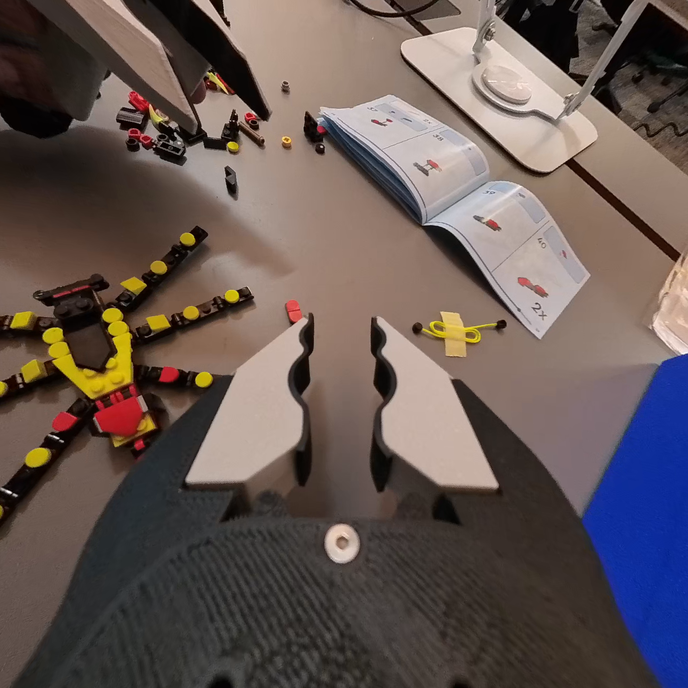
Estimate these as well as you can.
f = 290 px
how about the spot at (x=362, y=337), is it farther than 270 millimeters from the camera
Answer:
Nope.
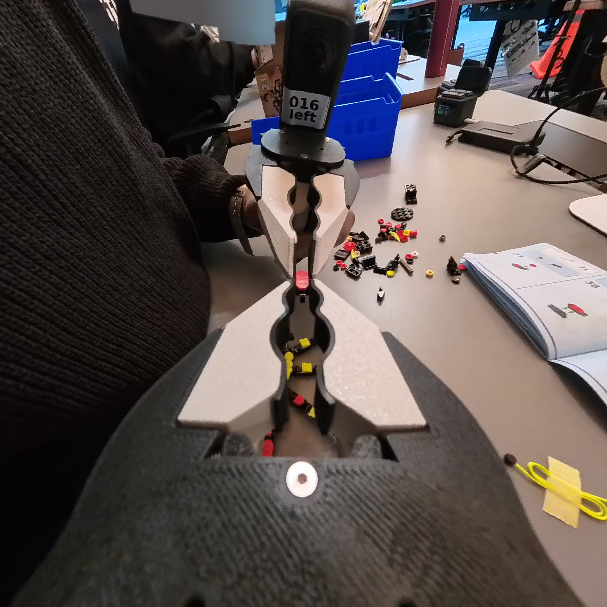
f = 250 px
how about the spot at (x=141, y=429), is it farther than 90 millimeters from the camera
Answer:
Nope.
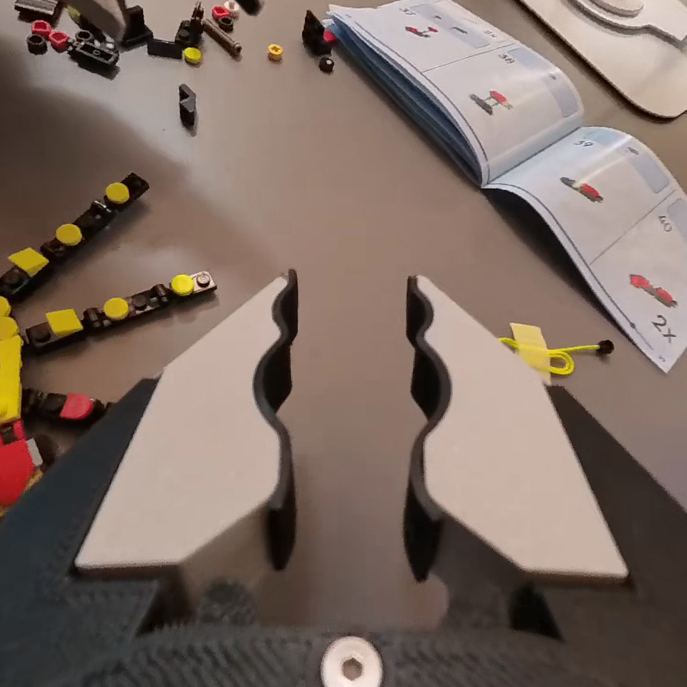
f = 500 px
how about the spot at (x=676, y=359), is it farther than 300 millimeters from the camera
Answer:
Nope.
